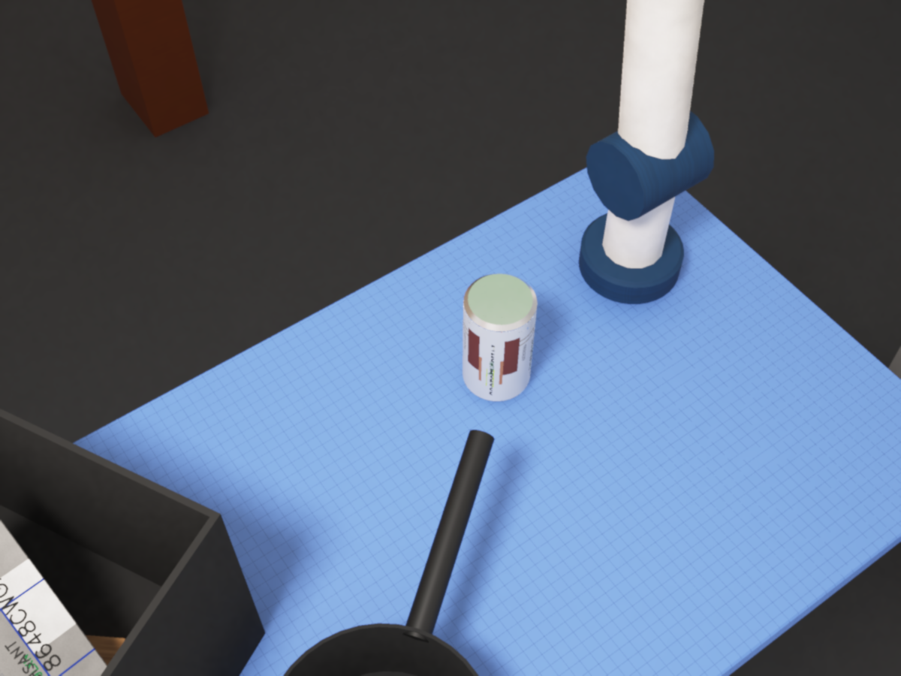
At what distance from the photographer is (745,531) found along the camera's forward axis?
0.980m

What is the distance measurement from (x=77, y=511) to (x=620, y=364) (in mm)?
522

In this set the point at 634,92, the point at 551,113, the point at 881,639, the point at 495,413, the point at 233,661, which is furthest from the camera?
the point at 551,113

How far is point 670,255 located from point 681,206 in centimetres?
10.9

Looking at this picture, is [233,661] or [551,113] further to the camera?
[551,113]

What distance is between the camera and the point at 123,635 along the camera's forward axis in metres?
0.922

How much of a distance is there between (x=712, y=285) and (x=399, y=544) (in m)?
0.432

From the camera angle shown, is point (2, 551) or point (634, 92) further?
point (634, 92)

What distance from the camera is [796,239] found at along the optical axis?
2.372 meters

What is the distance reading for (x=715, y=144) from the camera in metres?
2.544

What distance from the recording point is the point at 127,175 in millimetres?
2491

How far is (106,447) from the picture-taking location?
1033mm

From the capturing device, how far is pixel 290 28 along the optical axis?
2.794 meters

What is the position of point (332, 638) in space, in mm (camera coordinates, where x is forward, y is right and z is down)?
(825, -89, 226)

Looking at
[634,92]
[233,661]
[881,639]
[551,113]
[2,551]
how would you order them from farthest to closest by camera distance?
[551,113] > [881,639] > [634,92] > [233,661] > [2,551]

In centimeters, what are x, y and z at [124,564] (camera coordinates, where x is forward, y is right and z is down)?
(95.0, -28.2, 19.6)

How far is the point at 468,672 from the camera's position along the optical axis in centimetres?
81.6

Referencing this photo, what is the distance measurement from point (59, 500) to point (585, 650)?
0.449 metres

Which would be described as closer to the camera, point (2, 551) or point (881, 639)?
point (2, 551)

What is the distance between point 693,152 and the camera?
3.304 feet

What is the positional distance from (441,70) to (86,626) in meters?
2.005

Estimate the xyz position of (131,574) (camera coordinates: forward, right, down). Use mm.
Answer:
(954, -277, 206)

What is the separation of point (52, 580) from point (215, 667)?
199 mm
